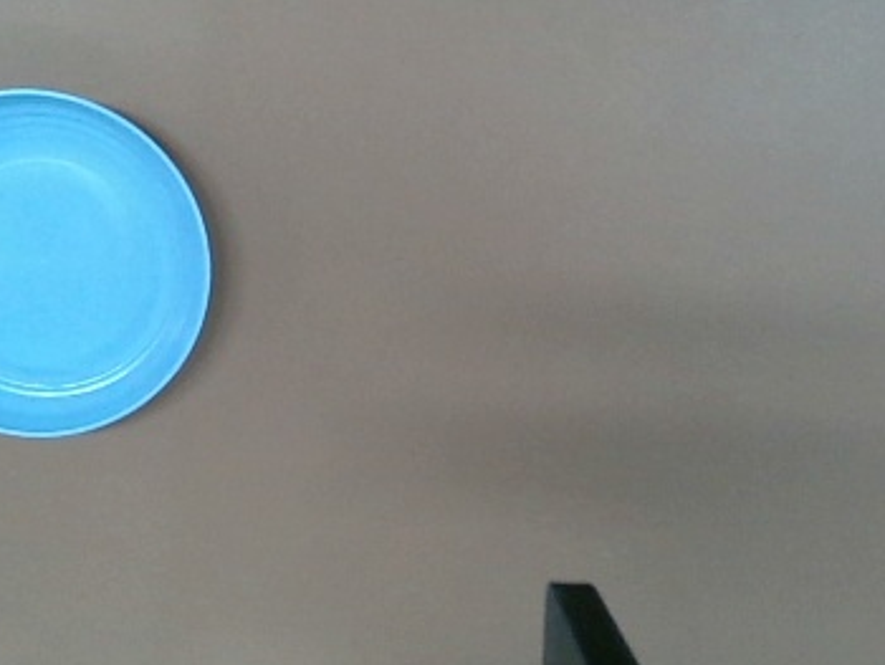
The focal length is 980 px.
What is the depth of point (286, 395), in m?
0.590
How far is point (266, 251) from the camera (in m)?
0.575
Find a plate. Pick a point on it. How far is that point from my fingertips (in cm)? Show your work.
Where the fingertips would meet: pixel (265, 600), depth ≈ 16.4 cm
Plate: pixel (34, 264), depth ≈ 56.5 cm
Forward = object depth − fingertip depth = 56.5 − 16.4 = 40.1 cm
Right of the fingertips ≈ -16.0 cm
Down from the fingertips ≈ -4.8 cm
Distance = √(forward² + right² + down²) = √(40.1² + (-16.0)² + (-4.8)²) = 43.4 cm
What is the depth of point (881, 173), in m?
0.579
